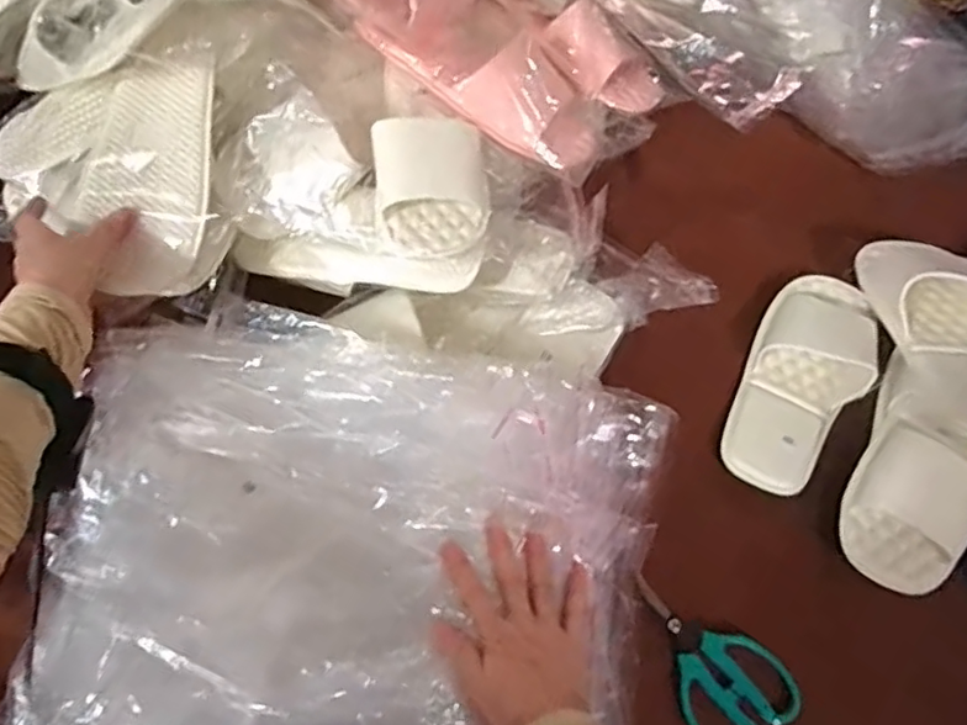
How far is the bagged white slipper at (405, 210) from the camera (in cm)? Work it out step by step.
Edges: (235, 241), (486, 241)
True size parallel to the image plane: about 21.9 cm
Size in pixels = 486 - 235 = 251 px
Focal length: about 690 px
Depth = focal length * true size / size in pixels = 690 * 21.9 / 251 = 60.2 cm
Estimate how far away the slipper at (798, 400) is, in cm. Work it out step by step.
Edges: (846, 282), (757, 489)
True size parallel to the image plane: about 20.9 cm
Size in pixels = sqrt((846 - 757)^2 + (489 - 282)^2) = 225 px
Depth = focal length * true size / size in pixels = 690 * 20.9 / 225 = 64.1 cm
